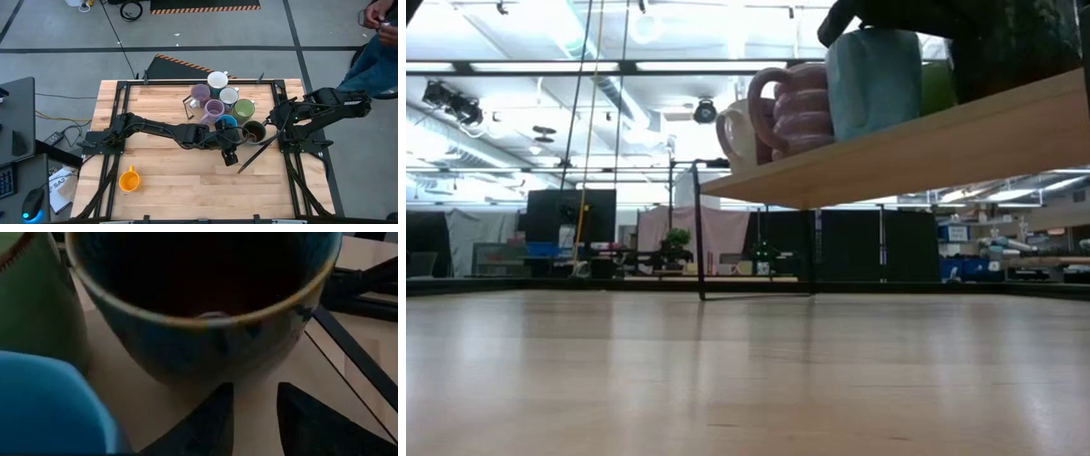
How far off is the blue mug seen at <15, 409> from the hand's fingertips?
Approximately 0.088 metres.
